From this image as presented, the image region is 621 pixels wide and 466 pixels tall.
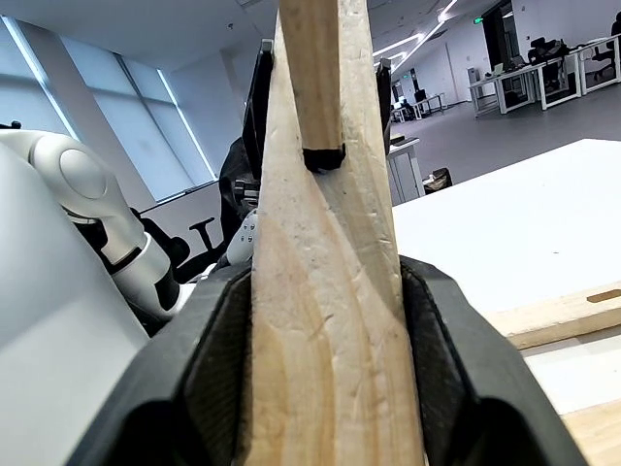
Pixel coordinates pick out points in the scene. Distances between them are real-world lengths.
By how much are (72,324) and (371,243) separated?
270 mm

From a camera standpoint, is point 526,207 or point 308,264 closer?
point 308,264

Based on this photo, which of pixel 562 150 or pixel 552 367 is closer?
pixel 552 367

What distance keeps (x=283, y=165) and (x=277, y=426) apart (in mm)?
72

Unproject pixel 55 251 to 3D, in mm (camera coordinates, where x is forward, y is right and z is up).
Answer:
(242, -216, -3)

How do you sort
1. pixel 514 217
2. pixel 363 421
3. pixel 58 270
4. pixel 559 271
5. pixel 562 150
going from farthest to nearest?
1. pixel 562 150
2. pixel 514 217
3. pixel 559 271
4. pixel 58 270
5. pixel 363 421

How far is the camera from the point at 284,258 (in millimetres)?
83

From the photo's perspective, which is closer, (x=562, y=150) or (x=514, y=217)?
(x=514, y=217)

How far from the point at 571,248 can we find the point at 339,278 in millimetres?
416

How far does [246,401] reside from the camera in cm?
7.1

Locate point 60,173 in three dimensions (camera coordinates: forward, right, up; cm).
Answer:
(28.2, -24.7, 7.2)

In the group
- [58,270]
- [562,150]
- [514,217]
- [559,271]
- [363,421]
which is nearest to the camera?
[363,421]

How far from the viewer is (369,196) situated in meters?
0.09

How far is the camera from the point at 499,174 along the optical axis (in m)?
0.68

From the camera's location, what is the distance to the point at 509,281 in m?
0.36

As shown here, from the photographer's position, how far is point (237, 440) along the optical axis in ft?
0.23

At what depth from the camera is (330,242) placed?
8.3 cm

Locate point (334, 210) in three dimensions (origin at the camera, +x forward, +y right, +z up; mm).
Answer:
(86, 5, 11)

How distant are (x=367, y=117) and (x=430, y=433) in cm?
9.1

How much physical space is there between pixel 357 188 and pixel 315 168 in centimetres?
1.4

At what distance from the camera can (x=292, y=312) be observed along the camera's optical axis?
0.254 feet

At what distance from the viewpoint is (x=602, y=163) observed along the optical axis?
1.702 ft

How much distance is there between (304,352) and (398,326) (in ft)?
0.08
